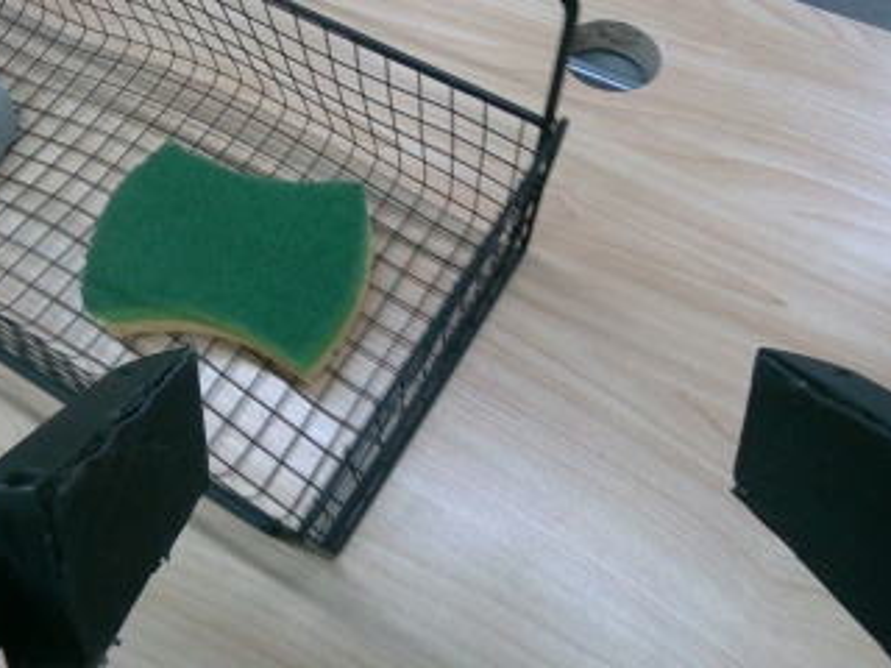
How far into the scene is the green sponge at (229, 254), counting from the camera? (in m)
about 0.219 m
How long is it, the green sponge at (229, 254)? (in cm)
about 10.2 cm
